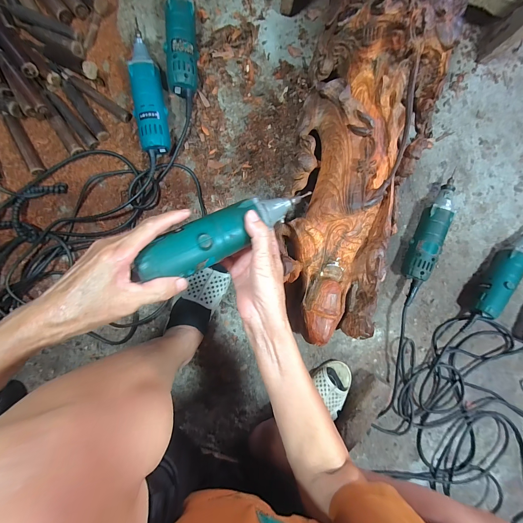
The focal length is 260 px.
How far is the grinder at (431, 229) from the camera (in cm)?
52.1
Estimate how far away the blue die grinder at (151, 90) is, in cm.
47.7
